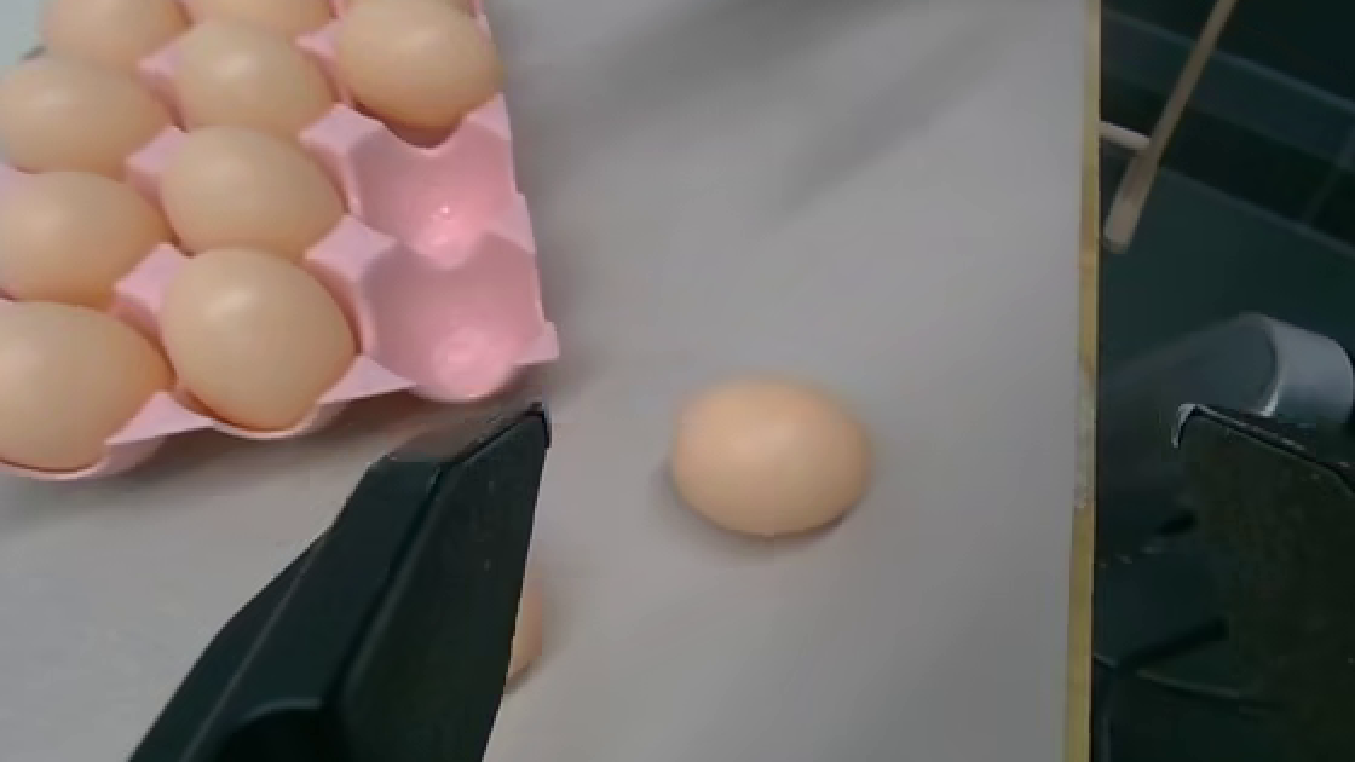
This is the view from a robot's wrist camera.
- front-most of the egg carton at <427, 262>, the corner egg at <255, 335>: The corner egg.
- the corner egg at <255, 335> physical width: 0.043 meters.
